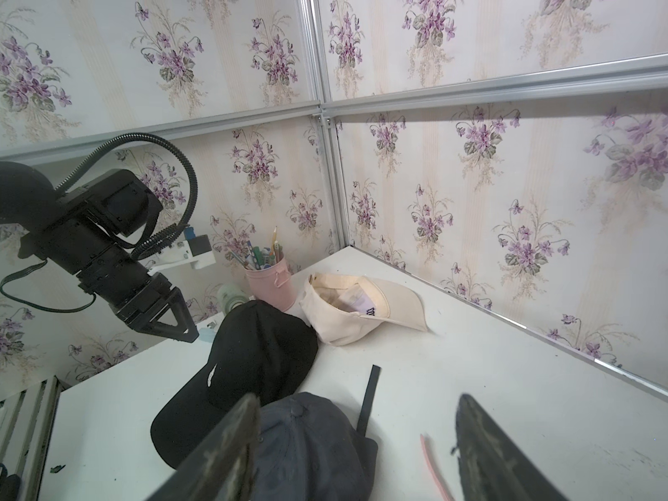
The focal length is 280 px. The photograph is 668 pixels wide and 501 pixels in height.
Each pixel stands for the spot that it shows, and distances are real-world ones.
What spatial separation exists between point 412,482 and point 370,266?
1.611ft

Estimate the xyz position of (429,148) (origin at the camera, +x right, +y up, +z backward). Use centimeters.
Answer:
(20.4, 20.1, -58.2)

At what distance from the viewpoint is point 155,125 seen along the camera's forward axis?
57.2 centimetres

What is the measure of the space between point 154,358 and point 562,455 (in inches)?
27.85

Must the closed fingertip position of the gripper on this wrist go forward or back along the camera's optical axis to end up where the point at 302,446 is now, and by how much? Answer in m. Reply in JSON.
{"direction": "forward", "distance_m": 0.207}

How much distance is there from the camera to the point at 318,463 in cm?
30.0

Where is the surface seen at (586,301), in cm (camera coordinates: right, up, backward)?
(41.7, -7.8, -43.6)

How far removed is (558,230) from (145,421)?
73.8 centimetres

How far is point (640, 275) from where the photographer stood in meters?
0.373

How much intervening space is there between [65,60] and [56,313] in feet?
1.433

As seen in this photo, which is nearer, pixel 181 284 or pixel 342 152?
pixel 181 284

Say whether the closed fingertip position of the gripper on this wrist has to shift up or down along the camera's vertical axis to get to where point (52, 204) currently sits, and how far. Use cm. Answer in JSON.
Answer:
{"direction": "up", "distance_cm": 9.6}

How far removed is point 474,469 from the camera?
0.254 ft

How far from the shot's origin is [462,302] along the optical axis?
0.586m

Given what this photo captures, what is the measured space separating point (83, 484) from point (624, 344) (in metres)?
0.818

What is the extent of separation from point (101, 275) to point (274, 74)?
56.4 cm

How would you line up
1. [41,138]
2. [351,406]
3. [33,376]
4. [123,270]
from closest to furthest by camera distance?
1. [123,270]
2. [351,406]
3. [41,138]
4. [33,376]

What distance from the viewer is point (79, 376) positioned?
64.2 cm

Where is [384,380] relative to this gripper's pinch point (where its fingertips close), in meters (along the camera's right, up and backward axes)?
(0.078, -0.150, -0.365)

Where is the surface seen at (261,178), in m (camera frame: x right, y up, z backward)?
(-0.188, 0.178, -0.756)

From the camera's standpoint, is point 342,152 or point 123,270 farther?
point 342,152

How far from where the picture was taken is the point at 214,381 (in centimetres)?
43.9

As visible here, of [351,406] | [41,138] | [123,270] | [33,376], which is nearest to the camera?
[123,270]

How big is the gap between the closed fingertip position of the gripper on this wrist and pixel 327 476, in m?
0.262

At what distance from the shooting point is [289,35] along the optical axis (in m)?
0.689

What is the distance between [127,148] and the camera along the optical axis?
587 millimetres

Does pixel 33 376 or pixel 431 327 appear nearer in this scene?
pixel 431 327
